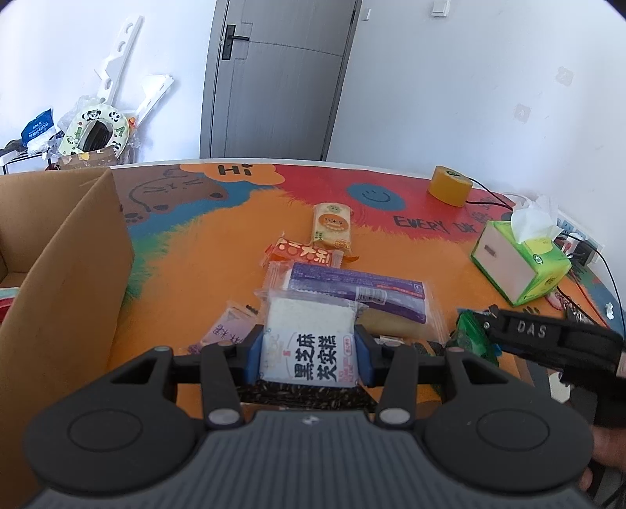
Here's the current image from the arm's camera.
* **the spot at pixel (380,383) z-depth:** 98 millimetres
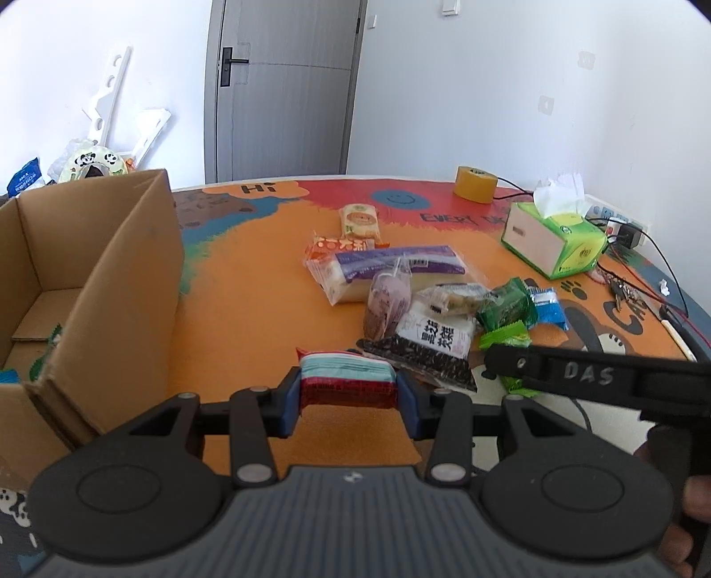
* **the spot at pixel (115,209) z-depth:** 195 millimetres
